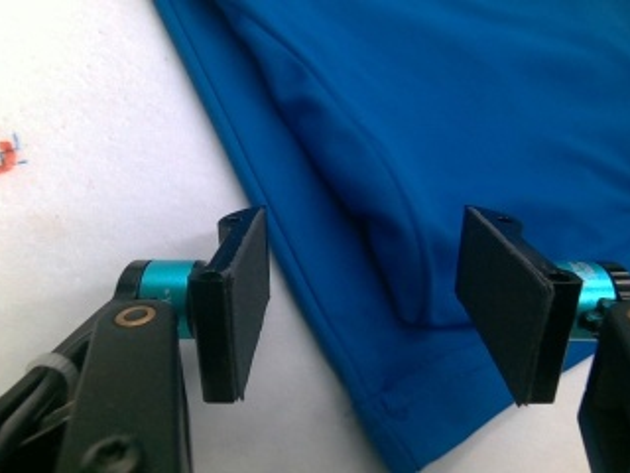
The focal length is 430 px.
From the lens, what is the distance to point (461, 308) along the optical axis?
11.0 cm

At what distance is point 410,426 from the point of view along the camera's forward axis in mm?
92

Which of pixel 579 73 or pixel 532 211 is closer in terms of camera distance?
pixel 532 211

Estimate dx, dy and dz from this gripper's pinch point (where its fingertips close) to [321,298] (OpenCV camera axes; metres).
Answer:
(-0.011, 0.015, 0.004)

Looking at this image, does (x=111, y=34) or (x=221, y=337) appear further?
(x=111, y=34)

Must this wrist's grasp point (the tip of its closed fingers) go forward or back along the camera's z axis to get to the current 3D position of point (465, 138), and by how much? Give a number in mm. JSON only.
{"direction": "forward", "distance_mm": 46}

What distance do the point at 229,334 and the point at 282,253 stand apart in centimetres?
4.8

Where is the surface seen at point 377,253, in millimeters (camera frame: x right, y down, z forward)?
(18, 5, 123)

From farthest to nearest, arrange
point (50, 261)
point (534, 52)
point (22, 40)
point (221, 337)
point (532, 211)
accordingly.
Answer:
point (534, 52)
point (532, 211)
point (22, 40)
point (50, 261)
point (221, 337)

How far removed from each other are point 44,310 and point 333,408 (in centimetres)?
7.0

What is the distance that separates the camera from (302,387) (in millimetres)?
104

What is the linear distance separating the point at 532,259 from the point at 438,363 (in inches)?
1.49

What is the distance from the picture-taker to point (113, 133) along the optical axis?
121 mm

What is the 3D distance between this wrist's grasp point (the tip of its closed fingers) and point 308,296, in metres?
0.021

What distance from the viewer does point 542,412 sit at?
10.6 cm

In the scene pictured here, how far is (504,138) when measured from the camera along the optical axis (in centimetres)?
16.4

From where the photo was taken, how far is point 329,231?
0.411ft

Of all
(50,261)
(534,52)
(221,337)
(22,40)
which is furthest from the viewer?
(534,52)

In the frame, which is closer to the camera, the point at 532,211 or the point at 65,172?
the point at 65,172

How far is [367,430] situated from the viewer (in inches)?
4.07

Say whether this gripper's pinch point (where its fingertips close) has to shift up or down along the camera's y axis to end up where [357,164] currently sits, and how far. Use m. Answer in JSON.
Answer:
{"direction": "up", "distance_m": 0.021}

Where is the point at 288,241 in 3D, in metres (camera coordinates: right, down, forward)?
(-0.007, 0.001, 0.120)

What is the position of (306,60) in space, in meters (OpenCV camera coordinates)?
(-0.003, -0.052, 0.127)

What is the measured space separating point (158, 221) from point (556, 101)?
17.1cm

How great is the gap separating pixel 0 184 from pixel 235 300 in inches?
3.02

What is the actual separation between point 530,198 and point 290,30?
102 millimetres

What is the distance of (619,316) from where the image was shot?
6.5 cm
